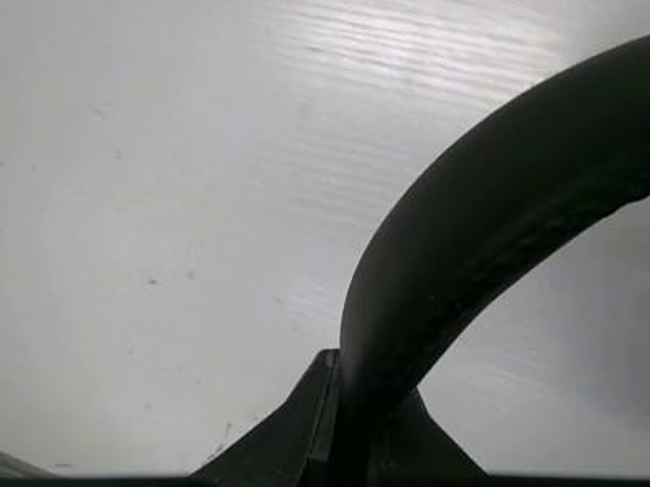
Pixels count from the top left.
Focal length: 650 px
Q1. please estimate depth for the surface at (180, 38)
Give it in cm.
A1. It's 32.5 cm away.

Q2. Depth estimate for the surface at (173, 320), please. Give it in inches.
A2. Estimated at 14.5 in.

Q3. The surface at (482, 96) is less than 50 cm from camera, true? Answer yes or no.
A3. yes

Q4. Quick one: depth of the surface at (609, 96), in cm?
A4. 7.7 cm from the camera.

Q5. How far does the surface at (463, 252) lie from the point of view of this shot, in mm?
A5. 81 mm, roughly.

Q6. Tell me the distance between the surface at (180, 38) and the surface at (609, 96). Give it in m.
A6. ~0.279 m

